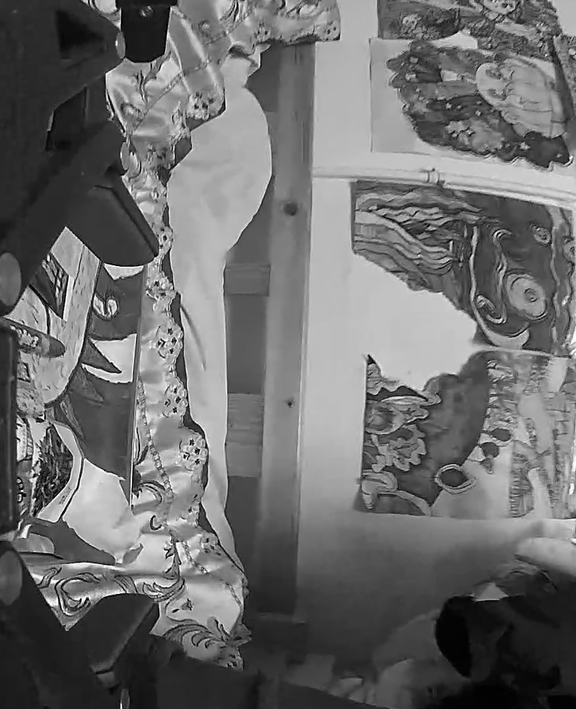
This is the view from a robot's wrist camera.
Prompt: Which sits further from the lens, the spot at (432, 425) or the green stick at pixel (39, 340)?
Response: spot at (432, 425)

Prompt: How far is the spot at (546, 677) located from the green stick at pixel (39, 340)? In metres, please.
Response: 0.522

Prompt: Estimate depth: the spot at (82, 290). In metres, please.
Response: 0.476

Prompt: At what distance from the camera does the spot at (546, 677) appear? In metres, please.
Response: 0.325

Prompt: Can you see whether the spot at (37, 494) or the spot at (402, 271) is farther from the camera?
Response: spot at (402, 271)

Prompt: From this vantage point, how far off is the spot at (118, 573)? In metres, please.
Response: 0.426

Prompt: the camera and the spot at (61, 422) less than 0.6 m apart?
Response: Yep

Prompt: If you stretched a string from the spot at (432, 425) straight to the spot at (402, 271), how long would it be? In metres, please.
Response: 0.241

